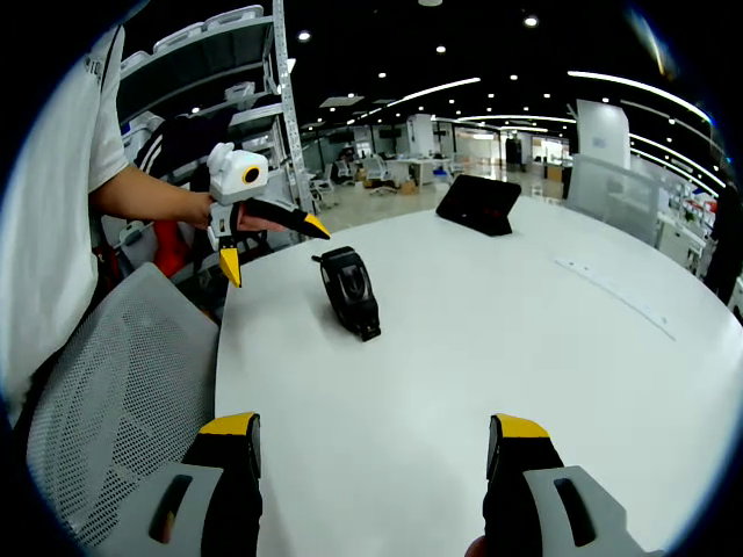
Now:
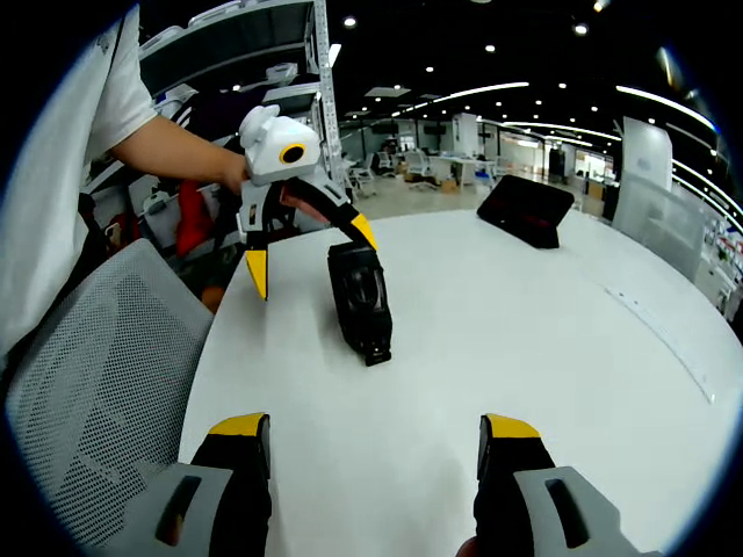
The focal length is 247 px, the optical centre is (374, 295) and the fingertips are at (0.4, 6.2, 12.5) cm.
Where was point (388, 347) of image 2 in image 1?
[378, 324]
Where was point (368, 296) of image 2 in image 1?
[359, 287]
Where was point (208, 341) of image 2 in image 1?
[220, 348]
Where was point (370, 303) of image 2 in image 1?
[360, 292]
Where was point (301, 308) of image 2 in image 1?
[298, 307]
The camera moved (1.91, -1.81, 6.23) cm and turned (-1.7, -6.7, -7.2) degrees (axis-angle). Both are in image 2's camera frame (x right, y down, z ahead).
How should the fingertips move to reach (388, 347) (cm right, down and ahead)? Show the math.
Same point in image 1: (378, 324)
Lens distortion: small
With the camera's turn undone = (378, 324) rotated by (1.7, 6.7, 7.2) degrees = (404, 319)
Shift in y = 319 - 347 = -28 px
Pixels from centre = 319 - 295 = 24 px
Depth = (focal length * move down - pixels from centre * move ahead) / shift = (247 * (-1.81) - 24 * 6.23) / (-28) = (-447.07 - 149.52) / (-28) = -596.59 / (-28) = 21.3 cm
Right of the camera = (x - centre x) * depth / focal length = (388 - 374) * 21.3 / 247 = 1.2 cm
Down from the camera = (y - centre y) * depth / focal length = (347 - 295) * 21.3 / 247 = 4.5 cm
From the fingertips = (right, down, depth) - fingertips = (1.2, 4.5, 21.3) - (0.4, 6.2, 12.5) = (0.8, -1.7, 8.8) cm
If I closed now, would that point be between the fingertips? no
